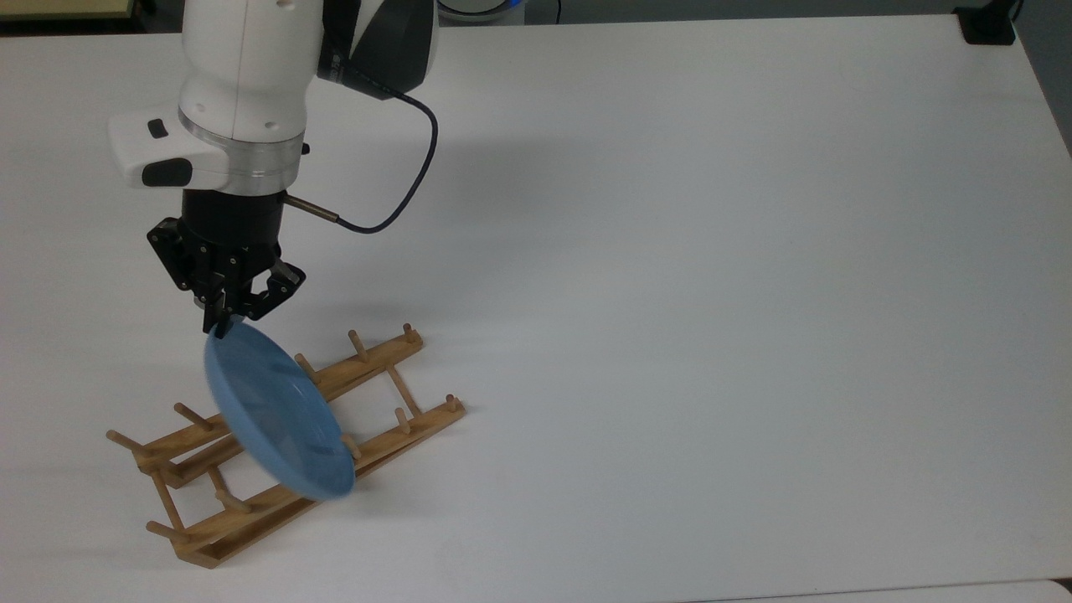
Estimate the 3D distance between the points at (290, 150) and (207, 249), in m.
0.128
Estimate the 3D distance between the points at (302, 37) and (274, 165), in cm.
9.9
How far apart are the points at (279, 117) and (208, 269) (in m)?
0.172
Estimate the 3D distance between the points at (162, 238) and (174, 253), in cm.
1.7
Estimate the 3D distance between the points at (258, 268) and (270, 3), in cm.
23.2
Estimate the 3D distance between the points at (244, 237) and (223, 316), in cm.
11.2
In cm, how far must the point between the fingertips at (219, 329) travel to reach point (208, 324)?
1.3
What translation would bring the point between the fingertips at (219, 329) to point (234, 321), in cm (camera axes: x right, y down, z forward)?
2.2, -0.8, -2.0
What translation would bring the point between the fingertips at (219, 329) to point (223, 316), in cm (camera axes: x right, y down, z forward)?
1.5, -1.3, -2.7
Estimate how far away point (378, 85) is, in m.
0.589
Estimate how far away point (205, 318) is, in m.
0.665
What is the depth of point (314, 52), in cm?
50.9
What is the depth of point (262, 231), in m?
0.587
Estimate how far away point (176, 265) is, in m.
0.633
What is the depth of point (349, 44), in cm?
56.2
